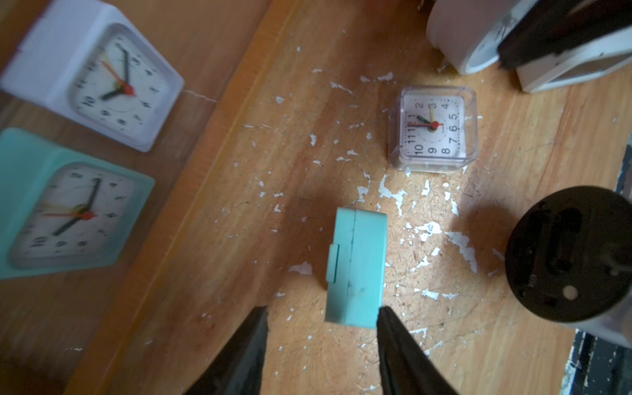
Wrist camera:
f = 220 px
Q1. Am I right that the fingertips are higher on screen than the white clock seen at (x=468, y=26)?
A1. nope

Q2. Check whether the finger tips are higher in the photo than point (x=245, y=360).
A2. yep

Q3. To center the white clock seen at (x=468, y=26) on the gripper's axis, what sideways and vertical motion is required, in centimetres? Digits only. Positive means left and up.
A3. (-10.8, 11.5)

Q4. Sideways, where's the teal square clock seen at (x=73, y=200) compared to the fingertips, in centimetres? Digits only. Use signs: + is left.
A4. 12.6

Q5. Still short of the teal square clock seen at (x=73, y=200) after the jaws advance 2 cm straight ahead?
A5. yep

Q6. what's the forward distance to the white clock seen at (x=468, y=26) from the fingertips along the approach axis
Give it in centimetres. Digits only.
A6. 13.0

